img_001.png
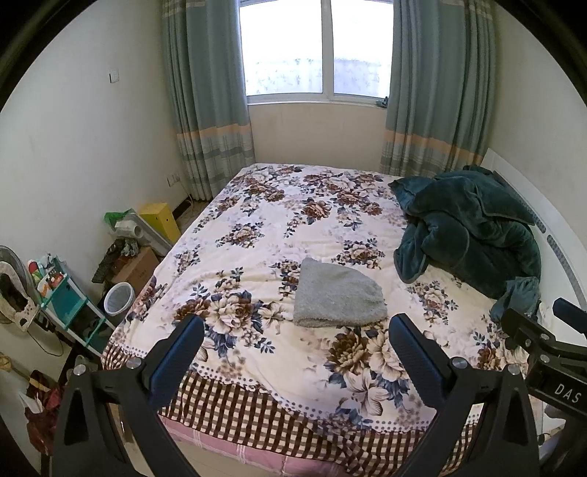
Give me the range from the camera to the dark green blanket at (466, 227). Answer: 0.84 m
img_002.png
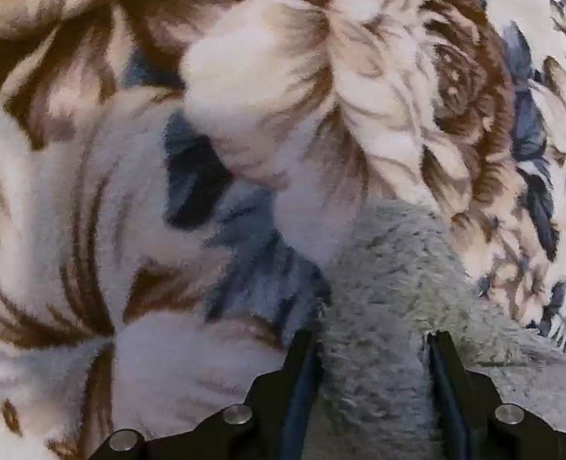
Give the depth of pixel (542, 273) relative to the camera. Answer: 0.18 m
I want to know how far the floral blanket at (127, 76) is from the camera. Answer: 0.11 m
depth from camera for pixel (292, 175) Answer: 0.13 m
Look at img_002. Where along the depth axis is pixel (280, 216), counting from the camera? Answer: 0.12 m
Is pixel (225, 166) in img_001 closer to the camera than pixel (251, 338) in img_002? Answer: Nope
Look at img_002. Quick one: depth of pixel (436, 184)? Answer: 0.15 m
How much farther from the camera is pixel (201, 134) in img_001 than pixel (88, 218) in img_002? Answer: 1.74 m
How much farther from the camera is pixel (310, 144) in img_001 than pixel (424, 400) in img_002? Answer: 1.76 m
